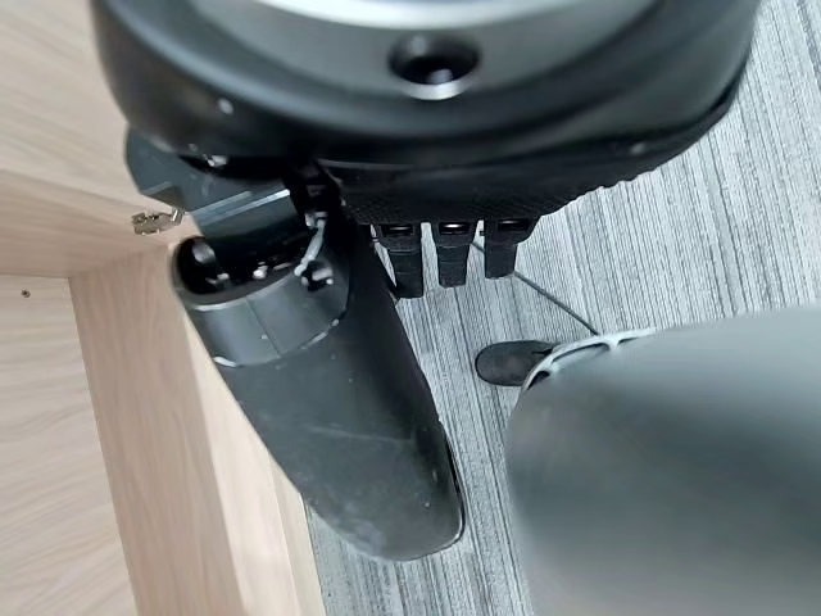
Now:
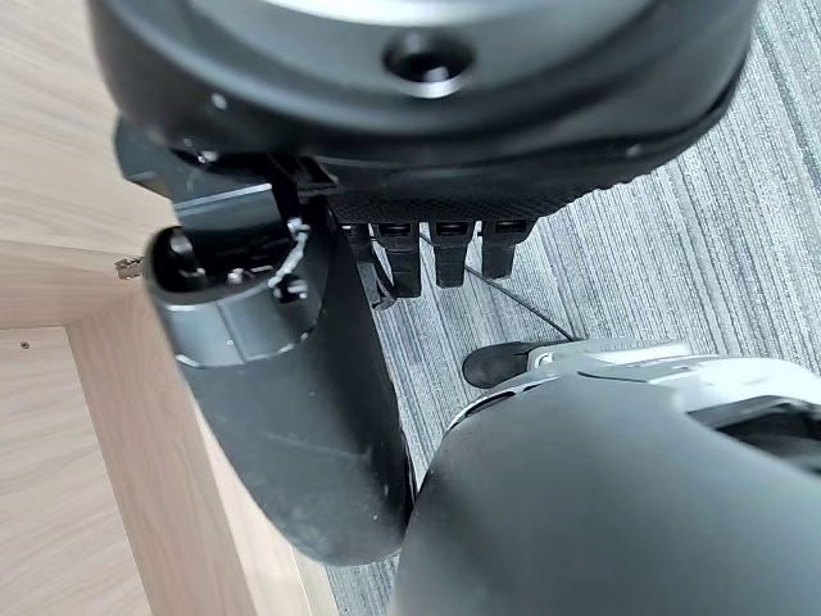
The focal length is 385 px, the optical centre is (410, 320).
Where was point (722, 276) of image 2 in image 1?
[751, 294]
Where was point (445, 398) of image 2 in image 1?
[454, 390]
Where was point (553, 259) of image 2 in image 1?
[580, 260]
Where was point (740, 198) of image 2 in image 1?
[777, 216]
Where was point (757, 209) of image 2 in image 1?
[793, 230]
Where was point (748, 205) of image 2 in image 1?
[784, 225]
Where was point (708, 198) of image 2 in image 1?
[745, 213]
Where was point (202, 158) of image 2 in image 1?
on the gripper
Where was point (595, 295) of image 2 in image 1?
[619, 301]
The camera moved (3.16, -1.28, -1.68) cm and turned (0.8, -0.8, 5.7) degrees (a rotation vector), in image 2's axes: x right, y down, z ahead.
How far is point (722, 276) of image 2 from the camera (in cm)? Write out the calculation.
Match in image 1: (751, 294)
Lens distortion: small
With the camera's turn undone = (751, 294) rotated by (-0.8, 0.8, -5.7) degrees = (756, 265)
Disparity in x = 756 - 722 = 34 px
Pixels from centre = 756 - 410 = 346 px
Depth = (focal length × move right - pixels from centre × move ahead) / disparity = (385 × 3.16 - 346 × (-1.68)) / 34 = (1216.6 - (-581.28)) / 34 = 1797.88 / 34 = 52.9 cm
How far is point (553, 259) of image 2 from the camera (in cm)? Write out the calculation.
Match in image 1: (580, 260)
Lens distortion: small
With the camera's turn undone = (580, 260) rotated by (-0.8, 0.8, -5.7) degrees = (579, 248)
Disparity in x = 579 - 553 = 26 px
Pixels from centre = 579 - 410 = 169 px
Depth = (focal length × move right - pixels from centre × move ahead) / disparity = (385 × 3.16 - 169 × (-1.68)) / 26 = (1216.6 - (-283.92)) / 26 = 1500.52 / 26 = 57.7 cm
